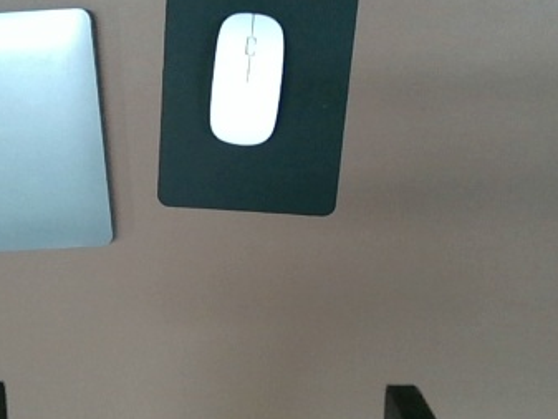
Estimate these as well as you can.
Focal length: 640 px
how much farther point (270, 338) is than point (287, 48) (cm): 8.4
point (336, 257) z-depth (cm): 62.1
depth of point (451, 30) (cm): 56.7
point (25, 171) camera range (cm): 56.1
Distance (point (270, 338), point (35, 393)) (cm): 24.2
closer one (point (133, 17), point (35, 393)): point (133, 17)
